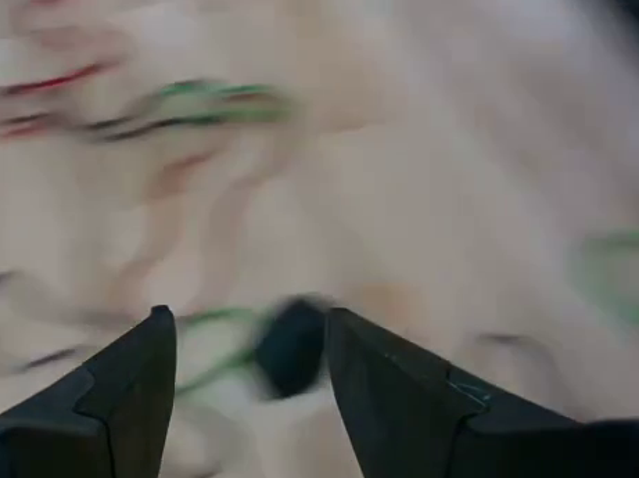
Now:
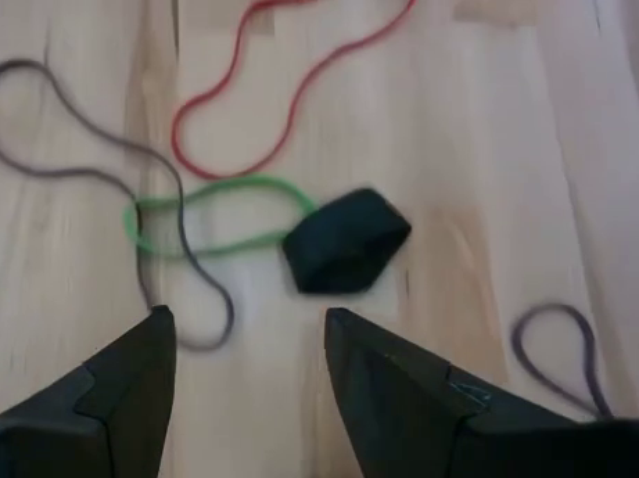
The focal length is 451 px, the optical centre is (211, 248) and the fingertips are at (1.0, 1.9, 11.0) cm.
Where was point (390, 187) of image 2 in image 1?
[323, 286]
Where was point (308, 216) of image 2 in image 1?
[269, 328]
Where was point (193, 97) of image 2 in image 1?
[129, 263]
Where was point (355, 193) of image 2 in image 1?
[297, 301]
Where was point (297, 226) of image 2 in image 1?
[261, 340]
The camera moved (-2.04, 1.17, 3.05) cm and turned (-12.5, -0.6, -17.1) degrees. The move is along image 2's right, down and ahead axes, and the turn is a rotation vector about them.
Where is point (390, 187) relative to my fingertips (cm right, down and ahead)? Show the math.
Match in image 1: (323, 286)
Lens distortion: small
Corrected for the turn = (323, 286) rotated by (12.5, 0.6, 17.1) degrees = (326, 221)
Shift in x = 326 - 390 = -64 px
Pixels from centre = 326 - 211 = 115 px
Depth = (focal length * move right - pixels from centre * move ahead) / shift = (451 * (-2.04) - 115 * 3.05) / (-64) = (-920.04 - 350.75) / (-64) = -1270.79 / (-64) = 19.9 cm
Right of the camera = (x - centre x) * depth / focal length = (390 - 211) * 19.9 / 451 = 7.9 cm
Down from the camera = (y - centre y) * depth / focal length = (187 - 248) * 19.9 / 451 = -2.7 cm
From the fingertips = (right, down, depth) - fingertips = (7.9, -2.7, 19.9) - (1.0, 1.9, 11.0) = (6.9, -4.6, 8.9) cm
If I closed now, would that point be between the fingertips? no
